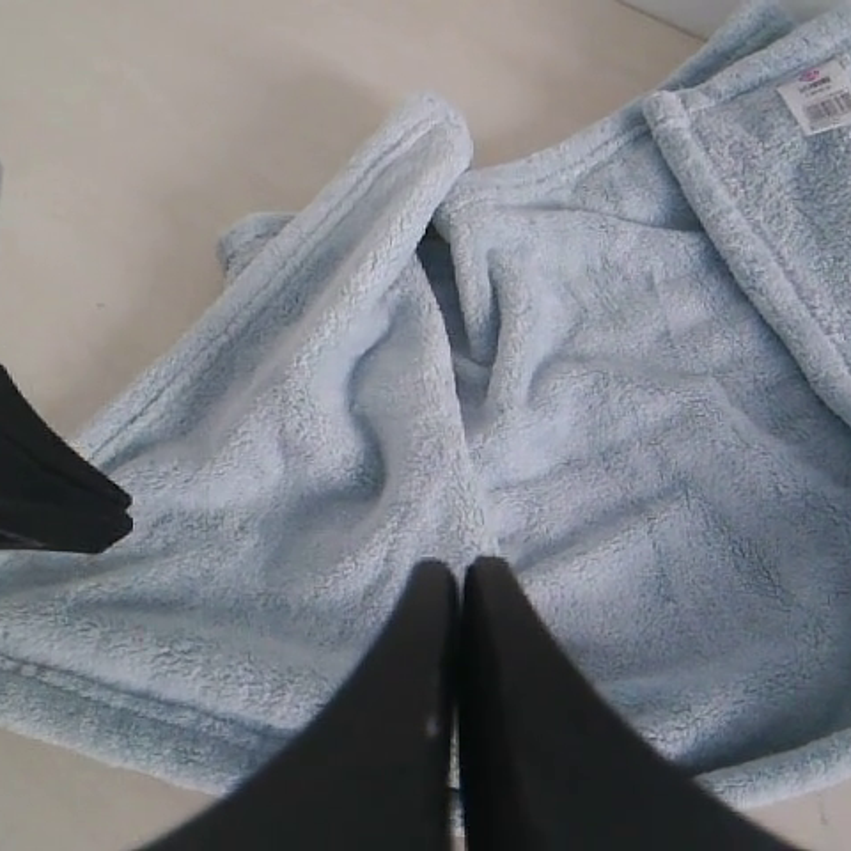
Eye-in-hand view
> After a 10 centimeters push forward along its pointing axis, is the end effector still shy of the small white label at (825, 93)?
yes
> How far is the small white label at (825, 93) laterally from where the fingertips are?
right by 17.6 centimeters
